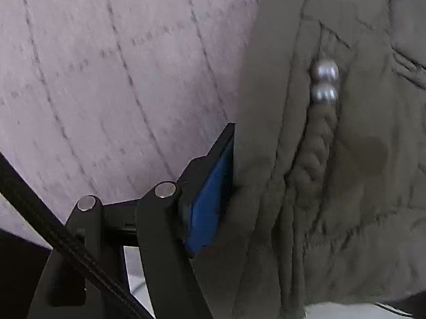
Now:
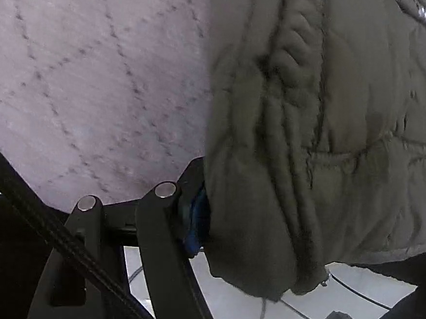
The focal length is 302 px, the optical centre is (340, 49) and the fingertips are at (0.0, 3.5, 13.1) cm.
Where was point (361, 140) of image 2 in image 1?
[354, 221]
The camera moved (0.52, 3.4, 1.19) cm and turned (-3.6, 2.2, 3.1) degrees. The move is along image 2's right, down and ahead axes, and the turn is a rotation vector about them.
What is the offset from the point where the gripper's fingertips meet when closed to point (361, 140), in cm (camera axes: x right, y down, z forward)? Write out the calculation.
In image 1: (354, 221)
Lens distortion: too large to triangulate
Estimated depth ~ 11.5 cm
Right of the camera = (x - centre x) * depth / focal length = (361 - 340) * 11.5 / 302 = 0.8 cm
Down from the camera = (y - centre y) * depth / focal length = (140 - 49) * 11.5 / 302 = 3.5 cm
Offset = (right, down, depth) - fingertips = (0.8, 3.5, 11.5) - (0.0, 3.5, 13.1) = (0.8, 0.0, -1.6) cm
Between the fingers? yes
